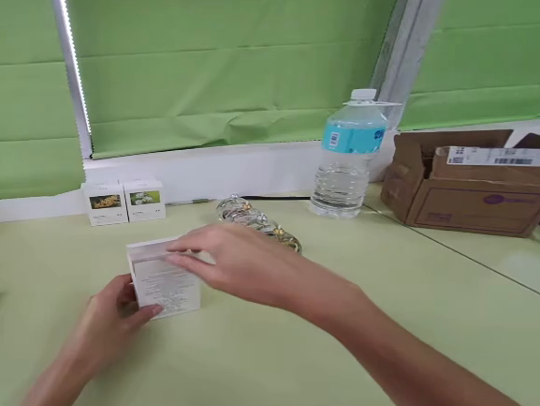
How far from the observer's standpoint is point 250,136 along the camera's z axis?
0.756m

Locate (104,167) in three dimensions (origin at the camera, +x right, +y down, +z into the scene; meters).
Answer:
(-0.327, -0.089, 0.541)

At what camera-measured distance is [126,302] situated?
40.1cm

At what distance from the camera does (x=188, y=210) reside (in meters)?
0.664

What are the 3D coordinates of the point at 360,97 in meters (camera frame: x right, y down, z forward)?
(0.143, -0.230, 0.554)

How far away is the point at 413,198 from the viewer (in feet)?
2.200

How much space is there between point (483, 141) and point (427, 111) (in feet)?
0.774

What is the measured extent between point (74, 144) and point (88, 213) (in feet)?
0.643

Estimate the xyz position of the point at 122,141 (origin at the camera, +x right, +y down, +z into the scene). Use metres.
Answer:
(-0.316, -0.180, 0.597)

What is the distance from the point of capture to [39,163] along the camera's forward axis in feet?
1.511

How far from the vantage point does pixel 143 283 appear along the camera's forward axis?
34.0 cm

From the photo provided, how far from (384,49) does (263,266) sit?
2.440ft

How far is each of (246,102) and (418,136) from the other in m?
0.329

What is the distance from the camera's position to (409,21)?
0.684 m

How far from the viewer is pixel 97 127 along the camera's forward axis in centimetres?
56.1

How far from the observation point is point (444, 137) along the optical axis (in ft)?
2.141

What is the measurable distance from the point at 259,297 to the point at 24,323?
330 millimetres

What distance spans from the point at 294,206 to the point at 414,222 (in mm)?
197
